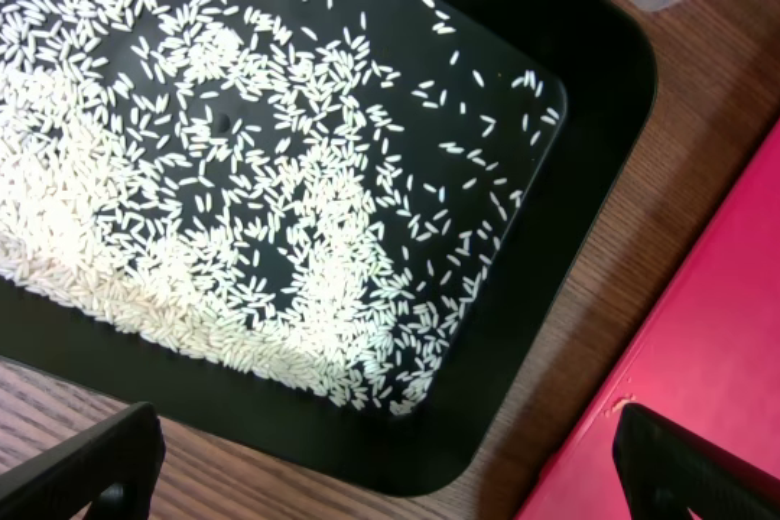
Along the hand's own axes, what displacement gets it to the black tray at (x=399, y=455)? Right 4 millimetres, down 80 millimetres, forward 63 millimetres
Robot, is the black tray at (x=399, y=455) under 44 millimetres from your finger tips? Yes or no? No
